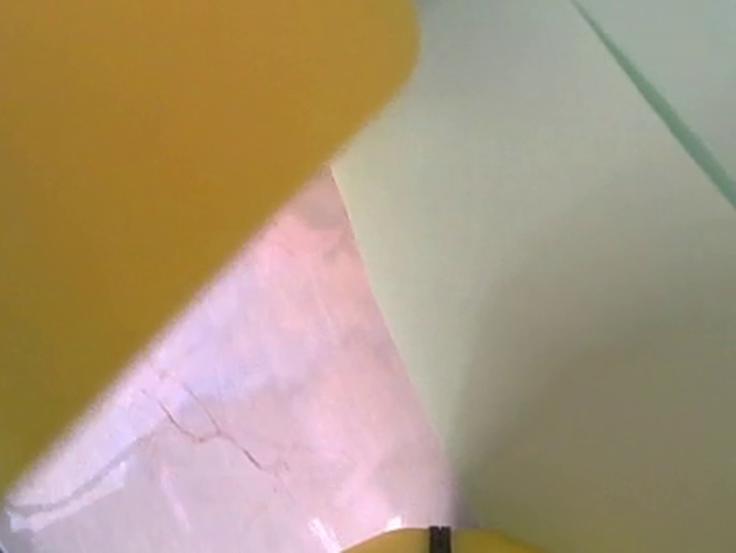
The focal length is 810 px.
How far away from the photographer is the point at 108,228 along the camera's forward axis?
4.2cm

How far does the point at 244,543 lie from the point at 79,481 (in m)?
0.089

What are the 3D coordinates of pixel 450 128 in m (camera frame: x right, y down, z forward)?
(0.008, -0.014, 0.075)

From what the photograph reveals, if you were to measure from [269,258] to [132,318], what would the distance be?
0.064m

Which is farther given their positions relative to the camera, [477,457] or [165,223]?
[477,457]

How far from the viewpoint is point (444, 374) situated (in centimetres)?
8.7

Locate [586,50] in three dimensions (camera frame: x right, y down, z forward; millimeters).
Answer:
(17, -17, 61)

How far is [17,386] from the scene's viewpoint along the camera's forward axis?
1.52 inches

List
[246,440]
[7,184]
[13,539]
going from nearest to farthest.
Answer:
[7,184], [246,440], [13,539]

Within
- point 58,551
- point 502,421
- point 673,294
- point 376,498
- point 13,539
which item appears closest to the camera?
point 673,294

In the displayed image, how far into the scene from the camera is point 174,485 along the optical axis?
0.163 m

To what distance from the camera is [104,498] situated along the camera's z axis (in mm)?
204

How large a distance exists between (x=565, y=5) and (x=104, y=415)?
0.151m

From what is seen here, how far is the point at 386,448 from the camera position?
100 millimetres

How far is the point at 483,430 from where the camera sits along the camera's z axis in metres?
0.085

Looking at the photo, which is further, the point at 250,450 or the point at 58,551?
the point at 58,551

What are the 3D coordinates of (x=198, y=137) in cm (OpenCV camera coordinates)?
(-1.0, -0.8, 4.7)

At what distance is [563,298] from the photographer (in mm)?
71

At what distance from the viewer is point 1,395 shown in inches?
1.50

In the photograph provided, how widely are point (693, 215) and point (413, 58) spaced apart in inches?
1.15

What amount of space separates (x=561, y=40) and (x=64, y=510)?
22.2 cm

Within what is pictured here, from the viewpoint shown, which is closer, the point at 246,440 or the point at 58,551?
the point at 246,440
